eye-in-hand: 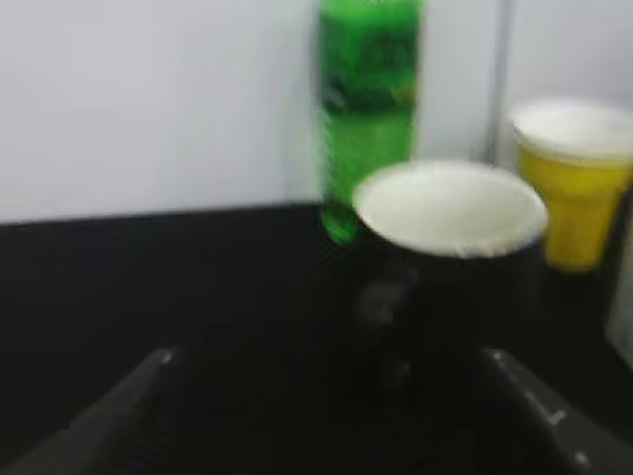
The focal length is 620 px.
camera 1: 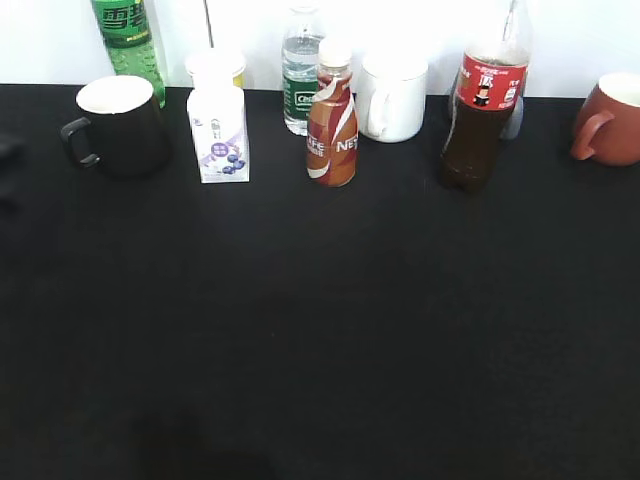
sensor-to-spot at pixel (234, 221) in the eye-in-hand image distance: 0.420 metres
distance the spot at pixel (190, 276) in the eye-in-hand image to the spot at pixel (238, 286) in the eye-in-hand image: 0.032 metres
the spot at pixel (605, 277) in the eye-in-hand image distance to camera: 0.342 metres
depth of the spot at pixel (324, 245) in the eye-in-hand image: 0.382 metres
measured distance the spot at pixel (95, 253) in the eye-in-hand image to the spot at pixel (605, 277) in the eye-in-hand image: 0.299 metres
